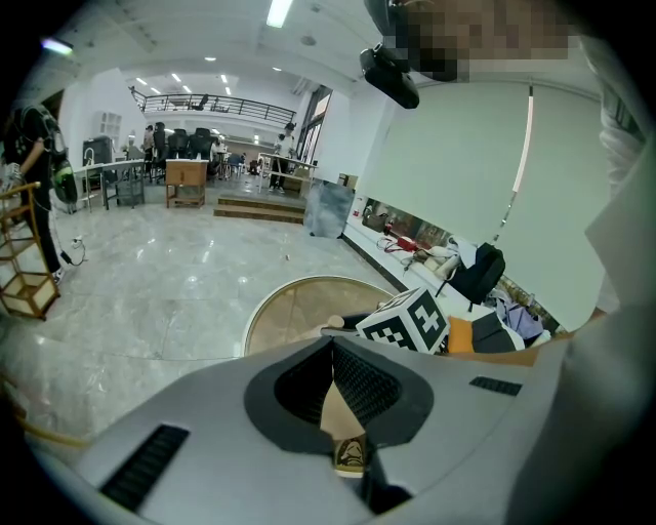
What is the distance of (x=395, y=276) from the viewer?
1.567 m

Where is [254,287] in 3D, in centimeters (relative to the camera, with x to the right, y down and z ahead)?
(-52.9, 19.3, 102.9)

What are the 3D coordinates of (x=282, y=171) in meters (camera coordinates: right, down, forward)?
(-0.964, -1.844, 2.871)

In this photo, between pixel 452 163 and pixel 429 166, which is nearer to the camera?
pixel 452 163

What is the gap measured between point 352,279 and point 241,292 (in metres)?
0.765

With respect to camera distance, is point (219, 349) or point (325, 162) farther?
point (325, 162)

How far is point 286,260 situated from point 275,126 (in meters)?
5.370

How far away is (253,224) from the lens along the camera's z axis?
2.008 metres

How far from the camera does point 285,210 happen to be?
2.617 meters

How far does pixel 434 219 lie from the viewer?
1.393 meters

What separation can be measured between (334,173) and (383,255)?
1875 mm

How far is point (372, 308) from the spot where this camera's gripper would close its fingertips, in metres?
0.561

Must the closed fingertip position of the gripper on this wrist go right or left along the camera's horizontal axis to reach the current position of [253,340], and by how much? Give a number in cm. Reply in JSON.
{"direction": "left", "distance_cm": 18.3}

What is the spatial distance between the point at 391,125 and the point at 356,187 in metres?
1.069

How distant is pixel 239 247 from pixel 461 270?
1962mm

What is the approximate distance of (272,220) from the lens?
2303 millimetres

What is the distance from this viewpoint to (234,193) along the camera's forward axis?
2324mm

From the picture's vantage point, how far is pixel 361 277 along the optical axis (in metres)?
1.589

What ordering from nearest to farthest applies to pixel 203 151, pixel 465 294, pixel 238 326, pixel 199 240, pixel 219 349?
pixel 219 349 < pixel 238 326 < pixel 465 294 < pixel 199 240 < pixel 203 151

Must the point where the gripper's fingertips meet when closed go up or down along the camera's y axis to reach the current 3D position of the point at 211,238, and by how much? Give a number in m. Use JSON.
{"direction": "up", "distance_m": 0.286}

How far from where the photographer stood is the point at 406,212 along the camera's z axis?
5.864 feet

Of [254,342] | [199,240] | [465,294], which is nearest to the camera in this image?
[254,342]

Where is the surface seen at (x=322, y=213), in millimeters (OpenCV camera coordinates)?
(-92, -653, 2092)

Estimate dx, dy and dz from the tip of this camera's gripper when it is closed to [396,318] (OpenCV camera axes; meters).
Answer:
(0.059, 0.004, 0.032)

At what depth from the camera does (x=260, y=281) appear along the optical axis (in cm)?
110.0

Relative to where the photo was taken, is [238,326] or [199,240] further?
[199,240]

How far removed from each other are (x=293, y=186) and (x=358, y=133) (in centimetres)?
217.1
